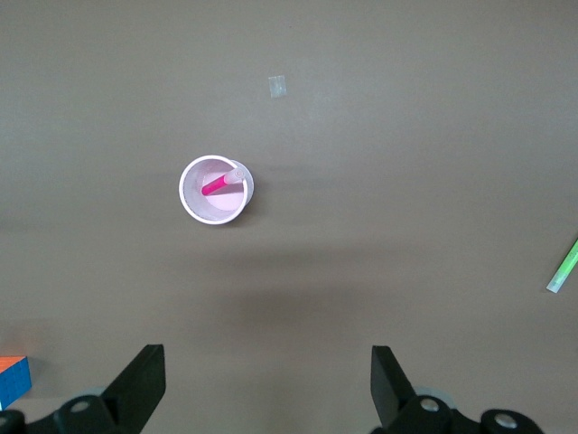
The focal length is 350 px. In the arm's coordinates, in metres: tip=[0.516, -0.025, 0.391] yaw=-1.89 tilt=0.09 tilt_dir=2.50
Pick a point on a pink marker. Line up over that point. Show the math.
Pink marker: pixel (208, 189)
Spot straight below the gripper: (292, 217)
Error right in the picture: about -0.124 m
Error up in the picture: about 0.047 m
Picture right, in the arm's axes = (cos(yaw), sin(yaw)) = (cos(-1.89), sin(-1.89)) = (-0.314, -0.949)
Picture up, in the arm's axes = (-sin(yaw), cos(yaw)) = (0.949, -0.314)
Move = error right * picture right + error up * picture up = -0.124 * (-0.314, -0.949) + 0.047 * (0.949, -0.314) = (0.084, 0.103) m
Target = tip + move = (0.516, -0.025) + (0.084, 0.103) = (0.600, 0.078) m
Distance to move = sqrt(0.084^2 + 0.103^2) = 0.133 m
Lined up before the move (within 0.02 m)? 0.133 >= 0.02, so no
